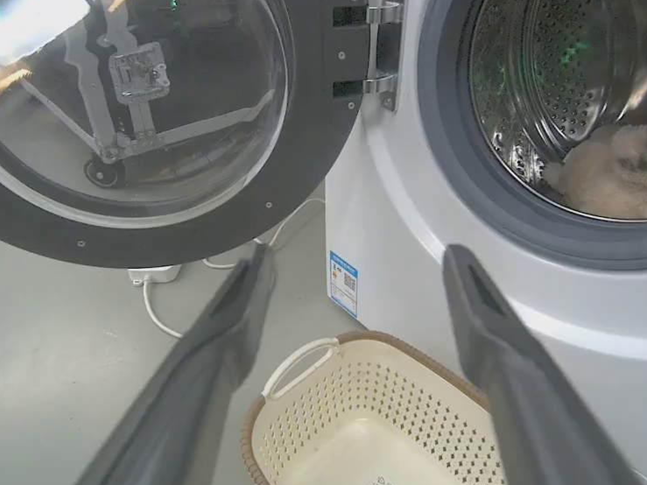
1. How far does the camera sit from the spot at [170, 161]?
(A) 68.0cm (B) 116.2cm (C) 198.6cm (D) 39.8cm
D
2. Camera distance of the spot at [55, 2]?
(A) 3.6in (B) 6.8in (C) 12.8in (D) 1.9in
C
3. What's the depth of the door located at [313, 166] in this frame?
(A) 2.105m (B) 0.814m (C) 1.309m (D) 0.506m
D
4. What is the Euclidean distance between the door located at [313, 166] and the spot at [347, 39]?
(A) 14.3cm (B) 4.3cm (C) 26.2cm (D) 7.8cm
A
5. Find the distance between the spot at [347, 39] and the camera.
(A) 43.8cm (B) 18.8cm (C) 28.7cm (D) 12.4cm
A
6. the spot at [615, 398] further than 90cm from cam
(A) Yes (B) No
B
